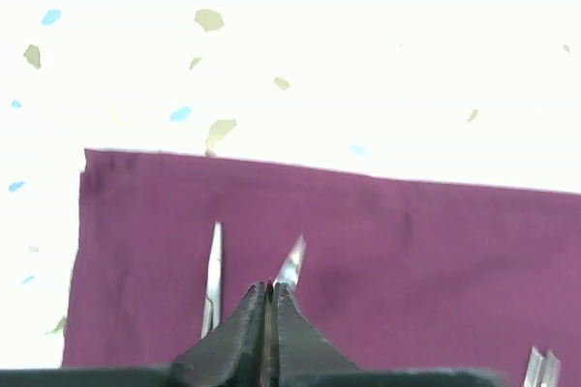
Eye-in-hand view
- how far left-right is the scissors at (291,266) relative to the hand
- right 8 millimeters
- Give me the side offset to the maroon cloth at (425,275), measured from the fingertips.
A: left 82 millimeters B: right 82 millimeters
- B
